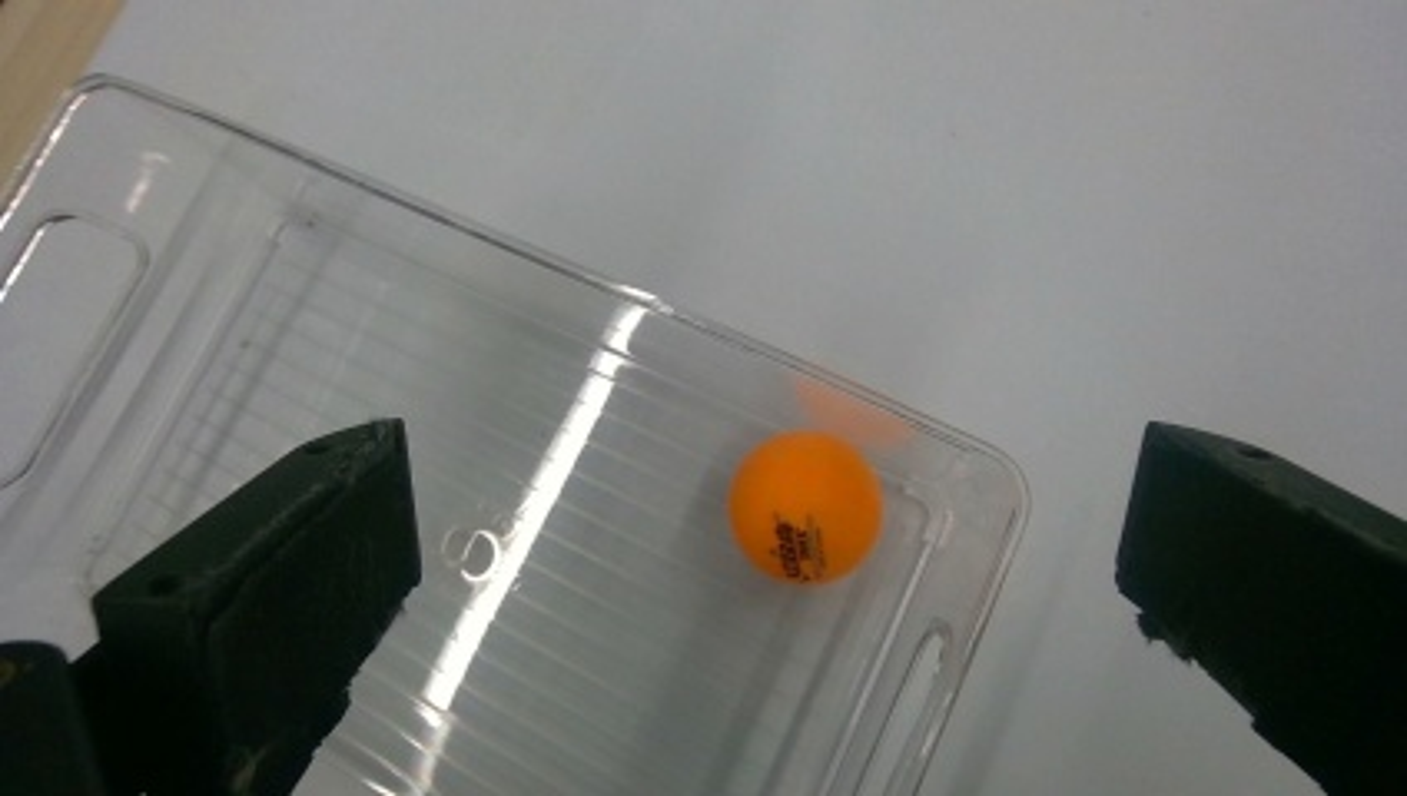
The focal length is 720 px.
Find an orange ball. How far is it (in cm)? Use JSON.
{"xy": [804, 505], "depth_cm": 17.6}
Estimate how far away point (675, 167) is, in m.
0.250
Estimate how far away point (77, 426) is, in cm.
27.1
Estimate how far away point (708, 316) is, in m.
0.237
